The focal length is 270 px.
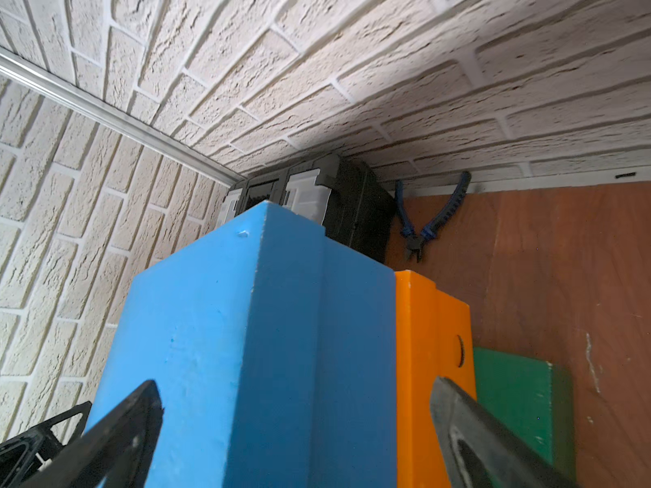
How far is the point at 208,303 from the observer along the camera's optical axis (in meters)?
0.147

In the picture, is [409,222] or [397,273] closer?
[397,273]

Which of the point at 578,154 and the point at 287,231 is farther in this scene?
the point at 578,154

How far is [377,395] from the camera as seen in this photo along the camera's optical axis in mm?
168

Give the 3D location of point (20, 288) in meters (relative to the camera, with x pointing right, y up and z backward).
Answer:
(-0.606, -0.083, -0.488)

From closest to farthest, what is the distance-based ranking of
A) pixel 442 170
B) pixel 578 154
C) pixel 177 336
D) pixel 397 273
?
pixel 177 336 → pixel 397 273 → pixel 578 154 → pixel 442 170

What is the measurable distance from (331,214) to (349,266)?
0.833 feet

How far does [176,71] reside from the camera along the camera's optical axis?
1.289 feet

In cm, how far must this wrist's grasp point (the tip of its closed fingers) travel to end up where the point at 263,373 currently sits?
2.7

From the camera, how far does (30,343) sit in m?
0.501

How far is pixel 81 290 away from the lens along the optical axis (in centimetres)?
55.4

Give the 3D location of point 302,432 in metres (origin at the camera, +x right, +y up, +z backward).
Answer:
(-0.011, -0.078, -0.122)

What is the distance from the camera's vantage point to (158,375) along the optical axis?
16.3cm

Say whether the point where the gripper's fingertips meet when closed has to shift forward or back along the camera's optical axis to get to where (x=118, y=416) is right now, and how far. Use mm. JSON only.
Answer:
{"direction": "back", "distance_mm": 24}

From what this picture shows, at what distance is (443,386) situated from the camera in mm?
94

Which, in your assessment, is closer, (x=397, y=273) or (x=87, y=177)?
(x=397, y=273)

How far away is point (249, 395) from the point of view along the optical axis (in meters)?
0.109

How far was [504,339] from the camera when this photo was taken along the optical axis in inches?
13.98

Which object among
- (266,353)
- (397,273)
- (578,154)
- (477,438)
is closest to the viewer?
(477,438)

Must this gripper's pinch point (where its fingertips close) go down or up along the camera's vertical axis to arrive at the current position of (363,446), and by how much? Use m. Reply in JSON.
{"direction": "down", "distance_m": 0.052}

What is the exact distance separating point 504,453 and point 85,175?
0.767 m

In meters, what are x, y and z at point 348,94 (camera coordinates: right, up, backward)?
(0.027, 0.176, -0.347)

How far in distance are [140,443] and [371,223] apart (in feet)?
1.362

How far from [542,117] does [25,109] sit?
84.4cm

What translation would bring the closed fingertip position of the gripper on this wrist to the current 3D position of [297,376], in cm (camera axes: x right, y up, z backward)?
(-0.5, -0.7, -3.0)

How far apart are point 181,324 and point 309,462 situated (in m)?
0.103

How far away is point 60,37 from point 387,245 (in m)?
0.613
